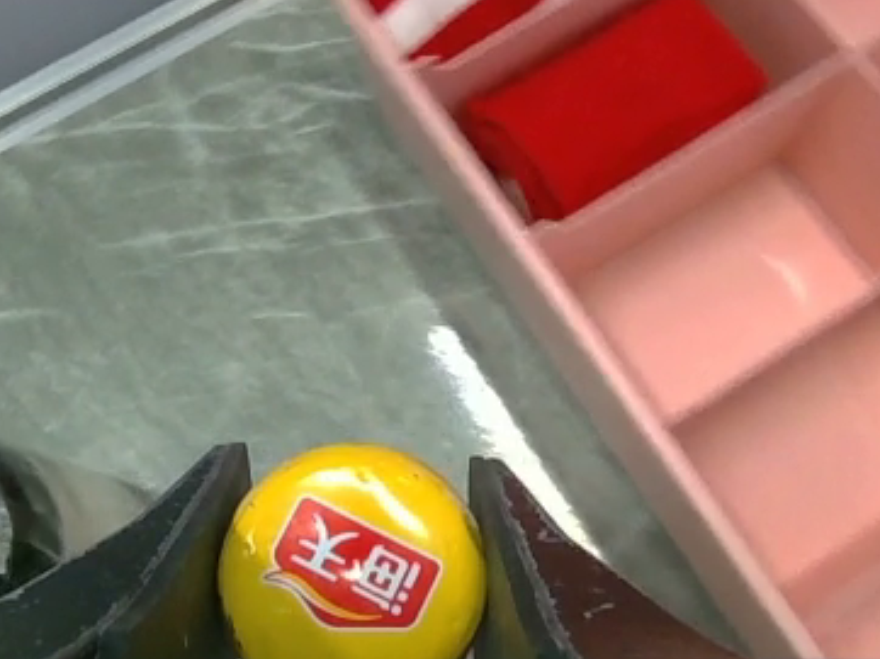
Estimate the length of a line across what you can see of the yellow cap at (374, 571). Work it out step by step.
Actual size ~ 3.1 cm
Opposite edges: (231, 619), (476, 538)
Size in pixels = sqrt((476 - 231)**2 + (619 - 538)**2) = 258 px
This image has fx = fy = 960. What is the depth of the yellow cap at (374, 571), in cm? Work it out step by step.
Depth = focal length * actual size / size in pixels = 960 * 3.1 / 258 = 11.5 cm
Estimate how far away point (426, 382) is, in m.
0.32
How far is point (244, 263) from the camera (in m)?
0.34
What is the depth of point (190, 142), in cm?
34.9
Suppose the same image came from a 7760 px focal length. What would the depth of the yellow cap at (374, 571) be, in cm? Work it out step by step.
Depth = focal length * actual size / size in pixels = 7760 * 3.1 / 258 = 93.2 cm
